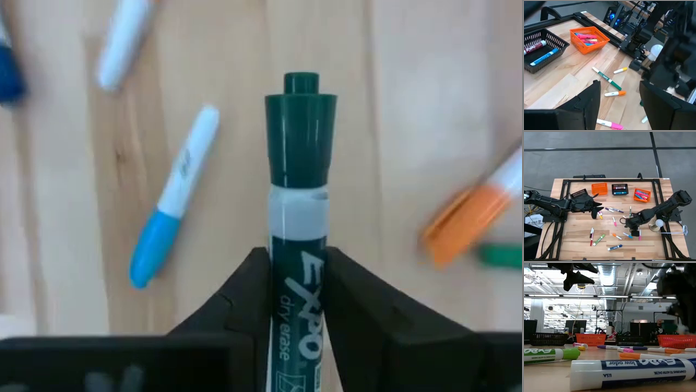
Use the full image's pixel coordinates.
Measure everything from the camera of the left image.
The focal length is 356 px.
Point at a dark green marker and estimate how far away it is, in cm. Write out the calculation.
Position in the image: (299, 207)
Endpoints: (270, 232), (327, 232)
Size in the image = 327 − 270 = 57 px
True size ≈ 1.5 cm
Depth = focal length × true size / size in the image = 356 × 1.5 / 57 = 9.4 cm
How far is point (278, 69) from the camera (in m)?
0.15
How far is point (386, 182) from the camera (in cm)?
15.0
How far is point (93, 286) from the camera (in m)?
0.18
